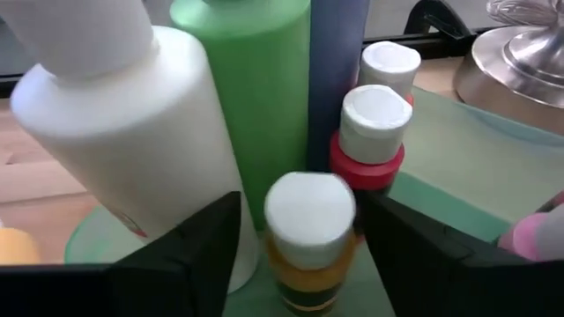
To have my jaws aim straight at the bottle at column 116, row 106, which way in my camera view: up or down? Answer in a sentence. To face the bottle at column 116, row 106 head-on, the arm should shift in its camera frame up.
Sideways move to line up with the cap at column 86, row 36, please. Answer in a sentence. Laterally, the cap at column 86, row 36 lies away from the gripper tips by 45 millimeters to the left.
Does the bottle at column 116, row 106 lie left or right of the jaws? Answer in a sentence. With the gripper as reference, the bottle at column 116, row 106 sits to the left.
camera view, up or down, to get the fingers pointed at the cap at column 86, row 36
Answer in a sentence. Seen from the hand camera, aiming at the cap at column 86, row 36 calls for a shift up.
